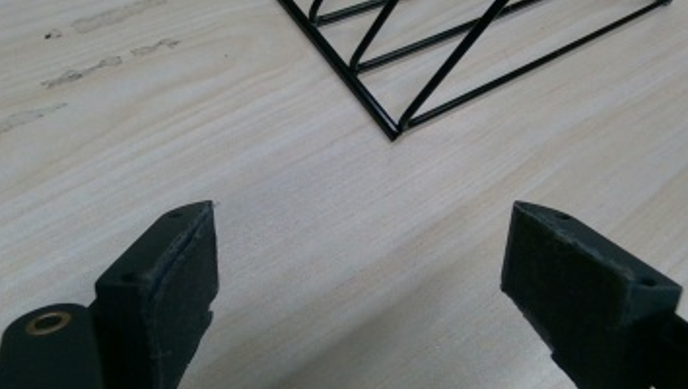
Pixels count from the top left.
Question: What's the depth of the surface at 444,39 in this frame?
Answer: about 19.7 cm

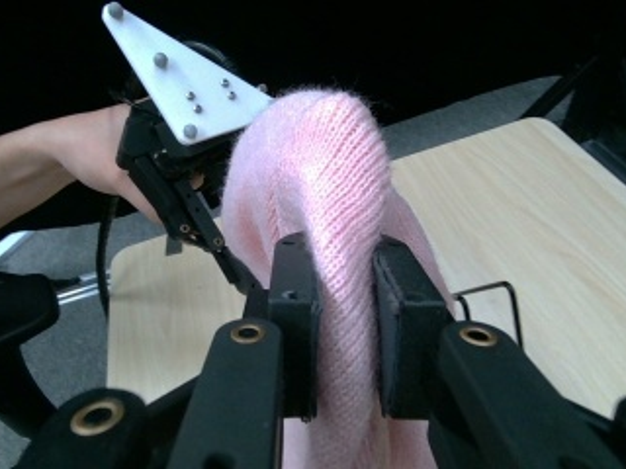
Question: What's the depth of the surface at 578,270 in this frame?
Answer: about 43.0 cm

